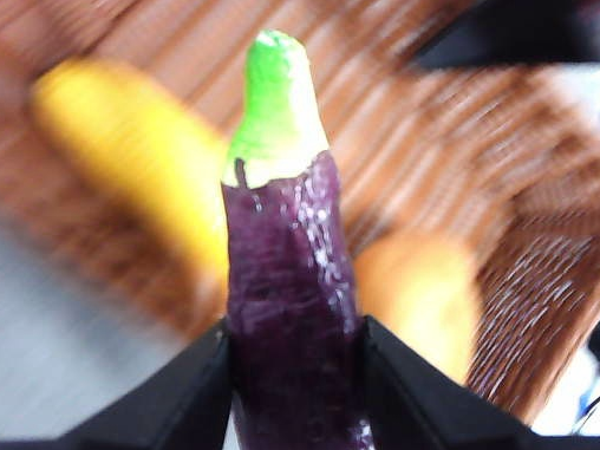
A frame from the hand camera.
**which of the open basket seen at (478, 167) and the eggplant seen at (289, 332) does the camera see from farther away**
open basket

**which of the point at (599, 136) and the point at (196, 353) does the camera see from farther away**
point at (599, 136)

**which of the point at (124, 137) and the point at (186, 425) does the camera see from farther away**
point at (124, 137)

